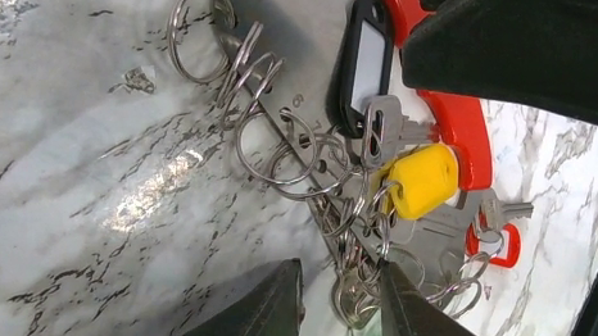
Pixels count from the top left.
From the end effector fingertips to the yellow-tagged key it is 5.7 centimeters.
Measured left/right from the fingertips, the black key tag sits 1.0 centimeters to the right.
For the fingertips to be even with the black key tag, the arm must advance 6.7 centimeters.
